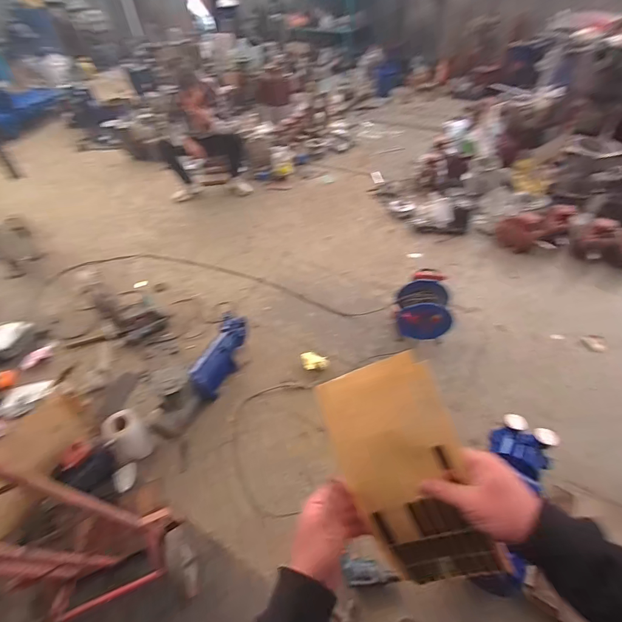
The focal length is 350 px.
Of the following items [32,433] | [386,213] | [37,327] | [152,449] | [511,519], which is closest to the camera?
[511,519]

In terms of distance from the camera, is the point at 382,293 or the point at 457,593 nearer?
the point at 457,593

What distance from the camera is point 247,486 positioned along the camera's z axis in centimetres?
144.8

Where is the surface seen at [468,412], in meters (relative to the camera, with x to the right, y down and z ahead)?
(0.819, 0.530, 1.833)

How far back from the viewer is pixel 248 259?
8.813 ft

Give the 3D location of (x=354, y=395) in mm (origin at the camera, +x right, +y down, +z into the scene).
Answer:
(58, 113, 467)

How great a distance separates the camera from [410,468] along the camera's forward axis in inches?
18.02

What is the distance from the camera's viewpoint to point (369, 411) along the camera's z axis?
460mm

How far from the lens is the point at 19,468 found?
120.1 centimetres

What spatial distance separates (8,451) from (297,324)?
139.0 cm

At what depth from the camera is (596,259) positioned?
224.8cm

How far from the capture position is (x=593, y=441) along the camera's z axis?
1.669m

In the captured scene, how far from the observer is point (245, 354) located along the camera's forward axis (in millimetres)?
2049

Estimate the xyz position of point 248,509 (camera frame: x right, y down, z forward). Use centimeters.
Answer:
(-25.2, 80.5, 142.2)

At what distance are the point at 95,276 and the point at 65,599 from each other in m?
1.569

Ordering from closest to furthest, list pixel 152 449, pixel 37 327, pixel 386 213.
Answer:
pixel 152 449, pixel 37 327, pixel 386 213

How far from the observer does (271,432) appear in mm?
1631

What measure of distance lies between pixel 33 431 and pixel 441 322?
1.807m

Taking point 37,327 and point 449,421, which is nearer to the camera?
point 449,421

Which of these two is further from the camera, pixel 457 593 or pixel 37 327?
pixel 37 327

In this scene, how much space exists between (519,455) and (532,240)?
1.631 meters

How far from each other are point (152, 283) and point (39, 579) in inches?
65.02

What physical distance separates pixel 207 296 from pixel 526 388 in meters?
1.926
